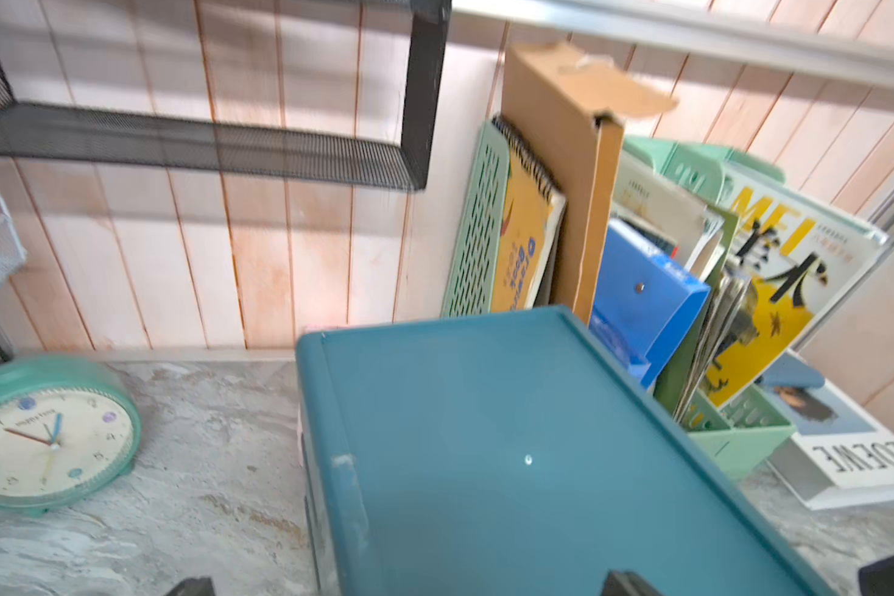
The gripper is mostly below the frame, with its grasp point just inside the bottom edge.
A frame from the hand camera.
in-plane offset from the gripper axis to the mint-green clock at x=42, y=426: 11 in to the left, 4 in down
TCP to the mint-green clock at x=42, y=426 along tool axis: 8 in
